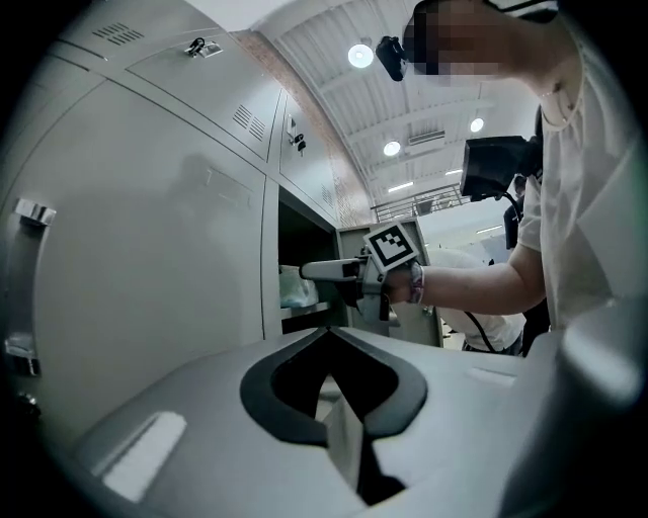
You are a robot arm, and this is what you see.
Question: What's the range from the camera to the point at (421, 351)?
Answer: Around 6.2 centimeters.

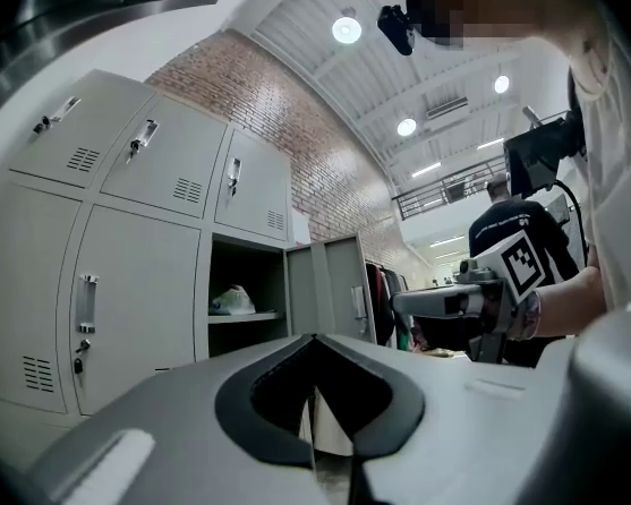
Question: What's the range from the camera to the point at (368, 254)?
Answer: Around 231.2 centimeters.

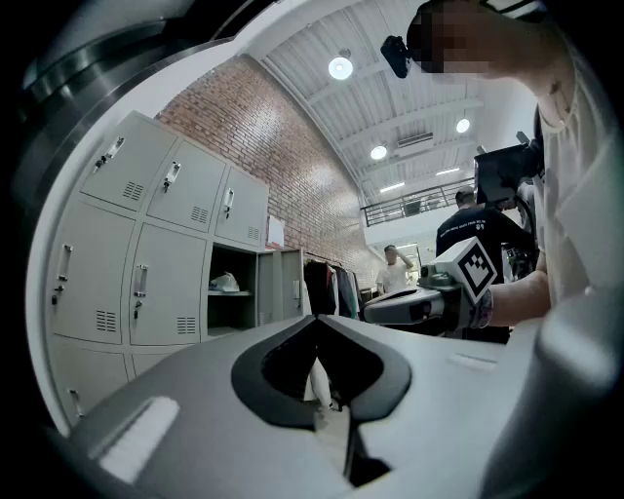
Question: What's the range from the camera to the point at (400, 152)?
Answer: Around 427.0 centimeters.

